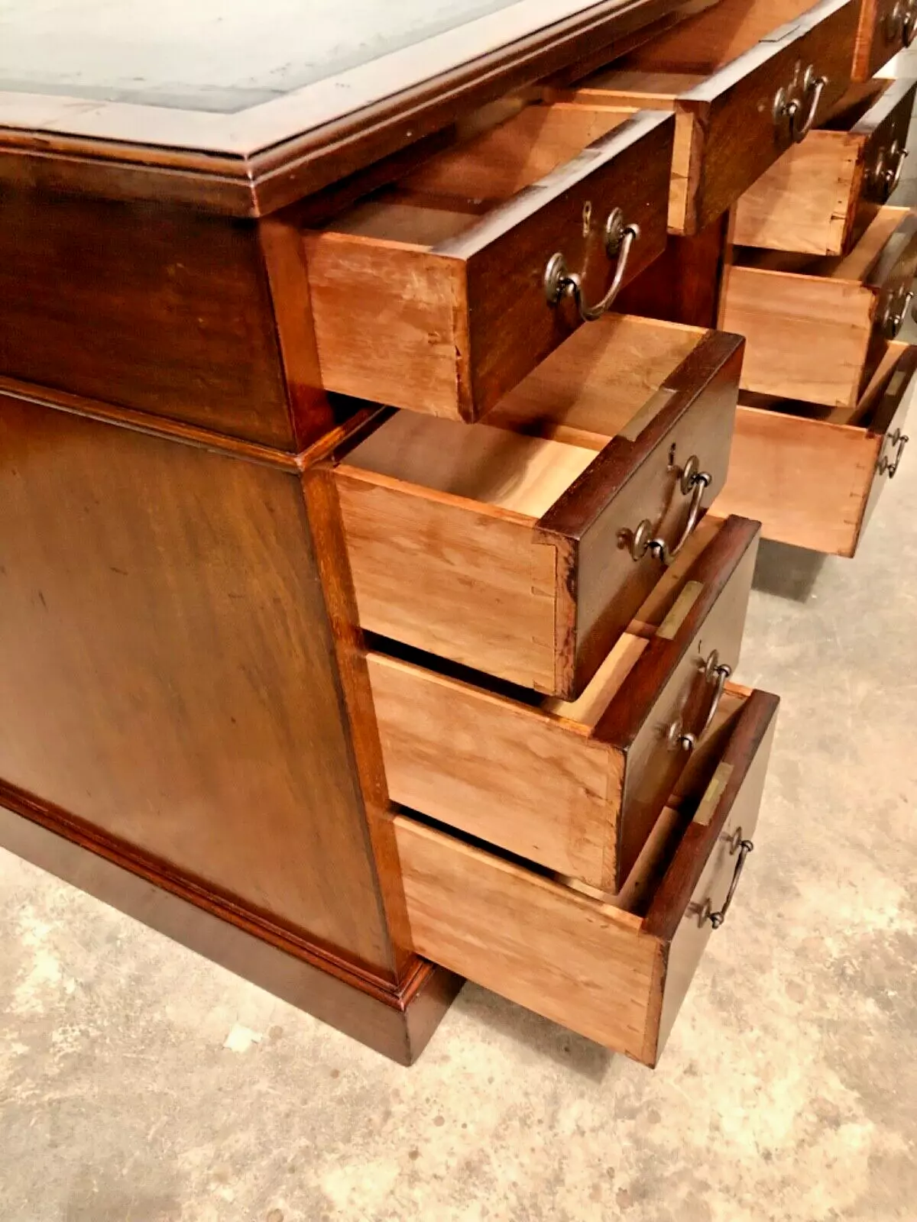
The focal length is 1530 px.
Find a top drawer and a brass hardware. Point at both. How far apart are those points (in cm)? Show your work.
Top drawer: at (487, 256), depth ≈ 92.5 cm
Brass hardware: at (574, 280), depth ≈ 102.4 cm
Difference in the image plane ≈ 6.0 cm
Depth difference = 102.4 - 92.5 = 9.9 cm
Straight-line distance = √(difference in the image plane² + depth difference²) = √(6.0² + 9.9²) = 11.6 cm
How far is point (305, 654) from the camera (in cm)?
114.5
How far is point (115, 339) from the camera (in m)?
1.038
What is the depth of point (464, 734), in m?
1.162
